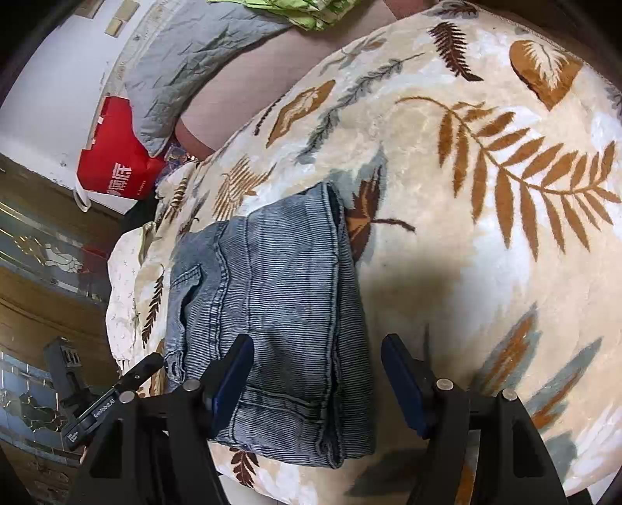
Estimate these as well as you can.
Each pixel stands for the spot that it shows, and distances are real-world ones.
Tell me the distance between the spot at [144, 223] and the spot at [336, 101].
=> 0.780 m.
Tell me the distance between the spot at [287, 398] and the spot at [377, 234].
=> 0.120 m.
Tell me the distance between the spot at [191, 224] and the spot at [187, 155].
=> 0.410 m.
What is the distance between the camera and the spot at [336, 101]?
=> 0.255 m.
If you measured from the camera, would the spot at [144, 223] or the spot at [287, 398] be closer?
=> The spot at [287, 398].
